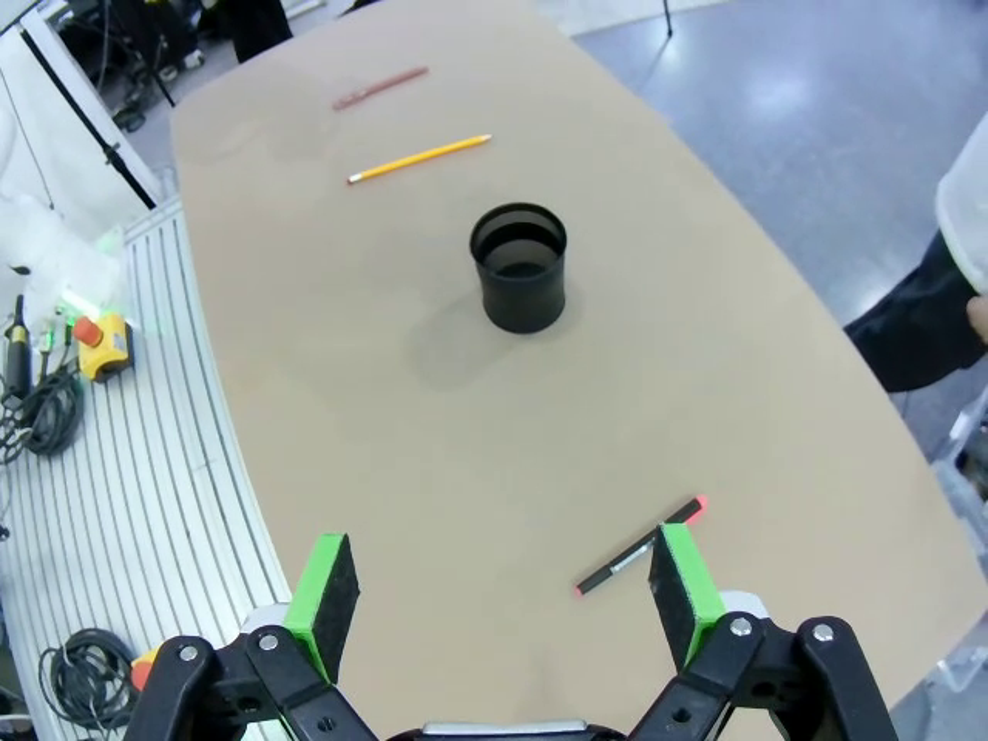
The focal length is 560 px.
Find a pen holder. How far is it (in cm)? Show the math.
Pixel: (519, 238)
Endpoints: (517, 204), (517, 332)
Apparent size = 332 - 204 = 128 px
Actual size ≈ 12.0 cm
Distance from the camera = focal length · actual size / apparent size = 560 · 12.0 / 128 = 52.5 cm
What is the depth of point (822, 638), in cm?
8.5
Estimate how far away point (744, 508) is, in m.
0.455
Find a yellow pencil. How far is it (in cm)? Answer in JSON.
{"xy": [485, 138], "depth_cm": 64.0}
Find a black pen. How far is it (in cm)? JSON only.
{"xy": [629, 554], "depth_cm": 44.4}
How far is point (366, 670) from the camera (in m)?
0.434
